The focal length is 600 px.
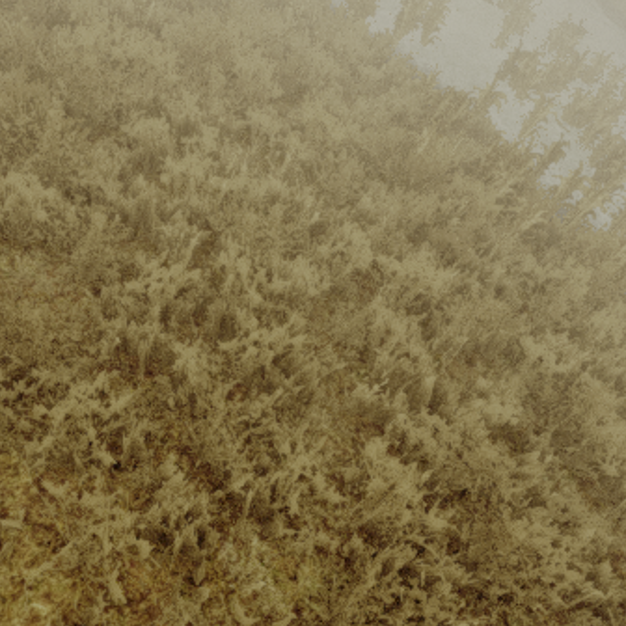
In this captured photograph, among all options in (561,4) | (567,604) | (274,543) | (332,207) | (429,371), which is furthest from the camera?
(561,4)

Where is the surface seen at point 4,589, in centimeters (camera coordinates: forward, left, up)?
(287, 154, -138)

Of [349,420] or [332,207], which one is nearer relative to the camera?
[349,420]

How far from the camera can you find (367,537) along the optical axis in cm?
383

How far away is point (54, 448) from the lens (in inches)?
134

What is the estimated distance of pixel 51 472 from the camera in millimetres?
3334

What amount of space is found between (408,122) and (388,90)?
130 centimetres

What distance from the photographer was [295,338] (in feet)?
12.9

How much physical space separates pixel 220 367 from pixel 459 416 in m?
1.89

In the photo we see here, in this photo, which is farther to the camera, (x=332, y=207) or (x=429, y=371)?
(x=332, y=207)

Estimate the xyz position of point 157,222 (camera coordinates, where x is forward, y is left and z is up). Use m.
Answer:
(4.74, 1.24, 0.71)

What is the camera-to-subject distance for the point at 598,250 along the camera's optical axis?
667cm

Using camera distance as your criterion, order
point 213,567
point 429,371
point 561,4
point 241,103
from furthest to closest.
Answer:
point 561,4, point 241,103, point 429,371, point 213,567

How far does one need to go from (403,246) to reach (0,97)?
3.46 metres

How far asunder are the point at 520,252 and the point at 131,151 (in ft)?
13.1

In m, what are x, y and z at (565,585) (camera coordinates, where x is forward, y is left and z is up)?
(3.31, -1.41, -1.53)

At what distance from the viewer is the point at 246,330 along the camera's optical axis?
14.0ft

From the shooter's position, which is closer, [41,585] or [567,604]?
[41,585]

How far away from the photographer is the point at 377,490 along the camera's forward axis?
140 inches

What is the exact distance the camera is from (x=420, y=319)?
5.11 meters

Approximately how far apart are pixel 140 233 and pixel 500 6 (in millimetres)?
12397

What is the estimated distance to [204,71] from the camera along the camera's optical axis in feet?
21.3

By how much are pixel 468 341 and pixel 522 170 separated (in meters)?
2.60
